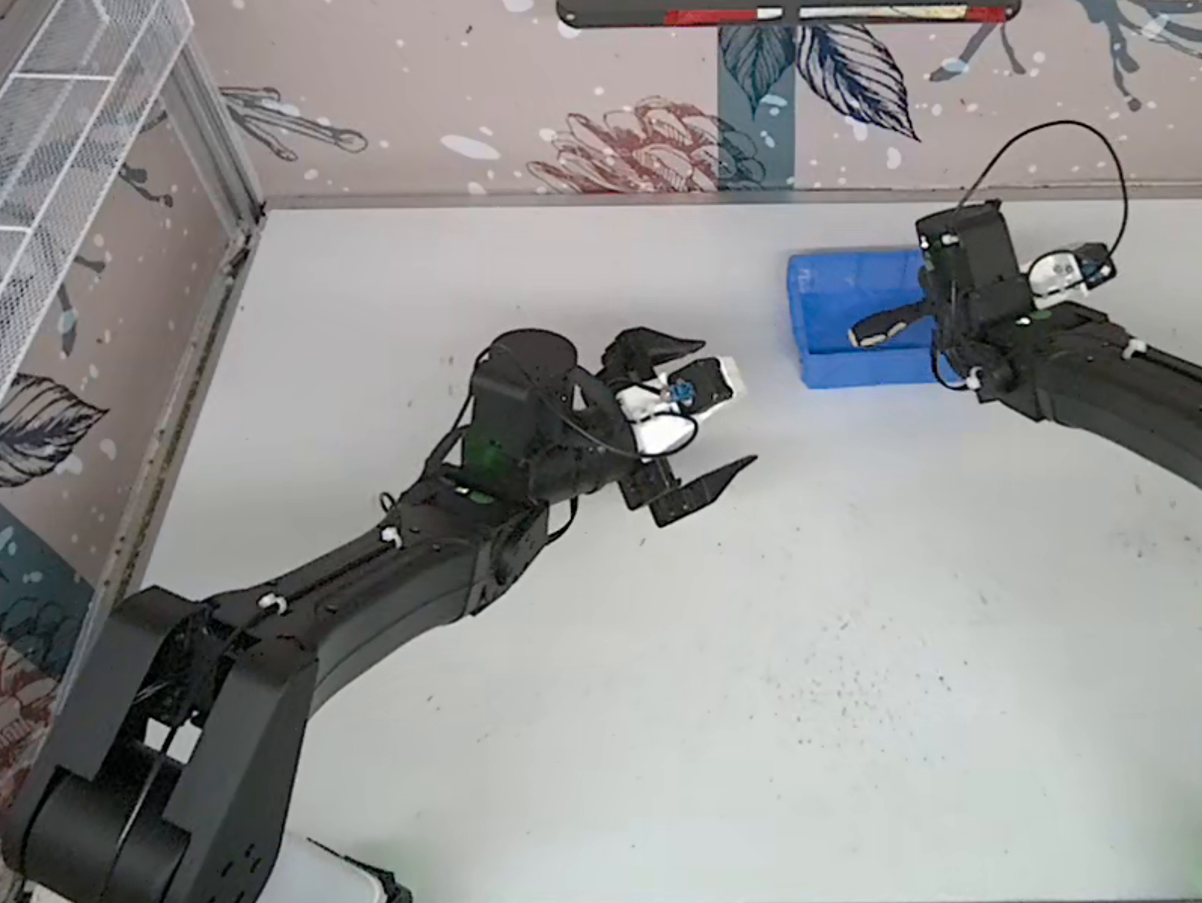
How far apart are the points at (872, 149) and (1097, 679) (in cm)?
59.8
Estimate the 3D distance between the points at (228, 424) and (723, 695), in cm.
55.5
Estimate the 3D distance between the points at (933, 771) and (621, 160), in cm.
70.8
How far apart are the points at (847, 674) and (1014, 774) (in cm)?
14.5
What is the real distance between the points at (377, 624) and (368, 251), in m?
0.727
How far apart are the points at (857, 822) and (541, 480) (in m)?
0.375
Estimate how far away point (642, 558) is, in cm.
96.3
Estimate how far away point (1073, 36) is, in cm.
112.9
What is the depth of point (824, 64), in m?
1.158
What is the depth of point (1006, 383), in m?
0.736
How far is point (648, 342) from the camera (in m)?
0.804
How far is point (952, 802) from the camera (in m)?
0.839
